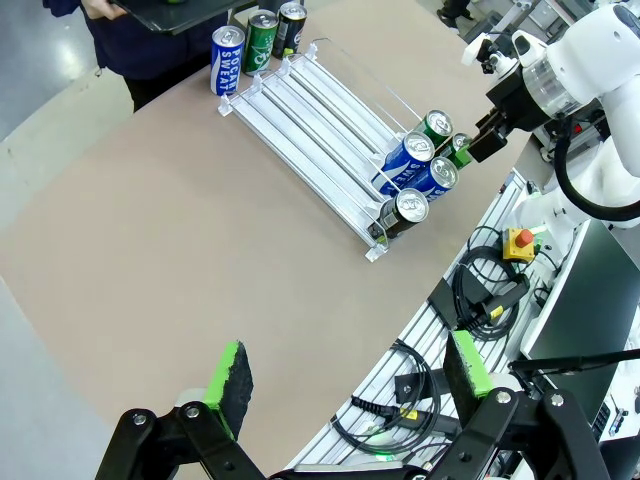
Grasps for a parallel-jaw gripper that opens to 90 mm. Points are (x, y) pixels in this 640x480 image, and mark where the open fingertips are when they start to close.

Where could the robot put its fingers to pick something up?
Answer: [[380, 202], [419, 229]]

